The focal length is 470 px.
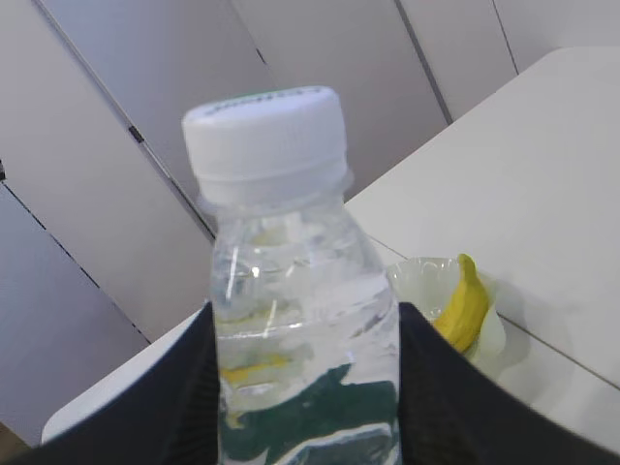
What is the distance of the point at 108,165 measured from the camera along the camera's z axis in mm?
1267

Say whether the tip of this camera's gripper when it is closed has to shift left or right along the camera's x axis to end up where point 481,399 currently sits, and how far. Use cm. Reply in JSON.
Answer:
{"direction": "right", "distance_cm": 2.8}

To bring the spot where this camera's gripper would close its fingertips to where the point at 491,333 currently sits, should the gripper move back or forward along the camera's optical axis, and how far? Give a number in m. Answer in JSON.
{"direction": "forward", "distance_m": 0.332}

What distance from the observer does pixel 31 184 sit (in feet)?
4.004

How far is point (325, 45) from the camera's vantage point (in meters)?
1.425

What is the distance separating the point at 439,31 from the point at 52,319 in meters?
1.341

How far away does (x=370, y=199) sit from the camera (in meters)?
0.911

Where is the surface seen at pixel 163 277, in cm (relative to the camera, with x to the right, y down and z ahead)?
(-43.6, 18.5, 139.4)

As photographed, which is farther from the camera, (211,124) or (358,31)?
(358,31)

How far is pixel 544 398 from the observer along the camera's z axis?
0.430 m

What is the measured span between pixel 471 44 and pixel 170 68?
0.810 m

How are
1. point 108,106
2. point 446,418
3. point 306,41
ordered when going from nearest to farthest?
point 446,418 < point 108,106 < point 306,41

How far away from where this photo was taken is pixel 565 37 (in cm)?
100.8

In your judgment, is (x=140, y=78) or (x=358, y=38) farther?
(x=358, y=38)

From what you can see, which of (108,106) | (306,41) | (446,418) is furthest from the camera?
(306,41)

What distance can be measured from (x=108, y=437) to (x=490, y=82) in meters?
1.399

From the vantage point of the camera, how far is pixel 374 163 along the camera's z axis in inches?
62.34

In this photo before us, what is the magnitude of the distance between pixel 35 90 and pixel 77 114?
0.345ft

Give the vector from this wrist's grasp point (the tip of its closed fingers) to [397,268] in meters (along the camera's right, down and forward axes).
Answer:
(0.108, 0.043, 0.473)

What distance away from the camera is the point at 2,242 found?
4.025 feet

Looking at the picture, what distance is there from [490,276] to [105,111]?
1.052 metres

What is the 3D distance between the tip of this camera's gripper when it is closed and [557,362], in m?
0.421

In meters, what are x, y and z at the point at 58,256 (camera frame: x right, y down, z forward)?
(-0.681, 0.113, 1.286)

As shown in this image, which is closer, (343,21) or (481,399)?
(481,399)

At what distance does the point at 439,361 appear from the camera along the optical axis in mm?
86

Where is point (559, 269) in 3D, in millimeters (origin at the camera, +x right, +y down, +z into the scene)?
(279, 63, 540)

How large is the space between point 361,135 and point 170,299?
0.786m
